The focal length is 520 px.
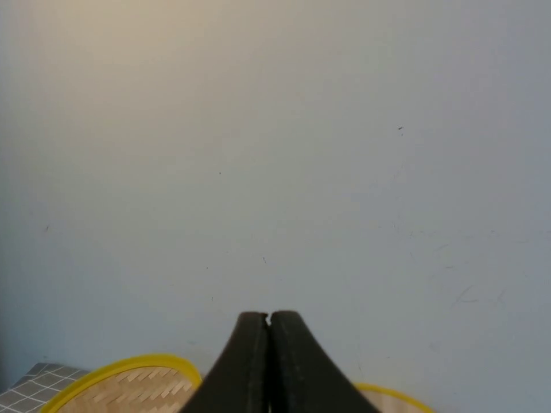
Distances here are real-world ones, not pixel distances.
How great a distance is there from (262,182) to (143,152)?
0.207m

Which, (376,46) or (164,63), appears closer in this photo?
(376,46)

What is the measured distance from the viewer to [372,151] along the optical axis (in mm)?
615

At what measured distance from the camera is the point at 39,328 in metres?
0.985

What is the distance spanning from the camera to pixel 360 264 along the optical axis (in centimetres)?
64.7

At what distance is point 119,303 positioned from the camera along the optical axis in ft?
2.836

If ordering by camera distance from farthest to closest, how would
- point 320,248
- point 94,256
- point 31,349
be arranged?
point 31,349
point 94,256
point 320,248

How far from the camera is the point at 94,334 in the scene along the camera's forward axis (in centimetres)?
90.7

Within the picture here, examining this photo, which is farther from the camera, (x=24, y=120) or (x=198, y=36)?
(x=24, y=120)

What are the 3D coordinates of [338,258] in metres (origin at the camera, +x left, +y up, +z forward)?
(-0.079, -0.066, 0.660)

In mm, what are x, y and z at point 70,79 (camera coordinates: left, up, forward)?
(326, 202, 821)

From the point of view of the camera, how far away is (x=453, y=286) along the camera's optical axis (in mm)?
600

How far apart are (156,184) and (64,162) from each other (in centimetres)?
20.0

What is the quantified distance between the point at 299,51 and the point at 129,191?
350 millimetres

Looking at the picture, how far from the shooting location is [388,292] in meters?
0.638

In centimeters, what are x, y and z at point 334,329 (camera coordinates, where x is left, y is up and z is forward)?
(-7.8, -16.1, 68.4)

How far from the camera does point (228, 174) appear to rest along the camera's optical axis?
2.342 feet

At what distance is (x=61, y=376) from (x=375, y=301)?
0.652 m

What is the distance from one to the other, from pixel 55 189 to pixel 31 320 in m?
0.292

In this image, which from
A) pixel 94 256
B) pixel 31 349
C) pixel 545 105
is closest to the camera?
pixel 545 105

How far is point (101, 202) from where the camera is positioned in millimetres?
837

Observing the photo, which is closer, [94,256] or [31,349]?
[94,256]

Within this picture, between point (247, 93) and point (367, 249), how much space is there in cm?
25.1
